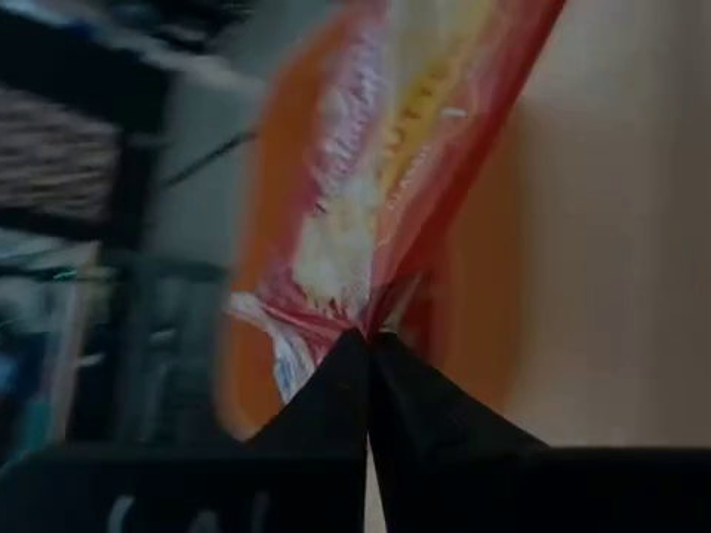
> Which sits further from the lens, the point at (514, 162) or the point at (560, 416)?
The point at (514, 162)
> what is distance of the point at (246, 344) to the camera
374mm
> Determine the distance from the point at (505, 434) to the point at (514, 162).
287mm
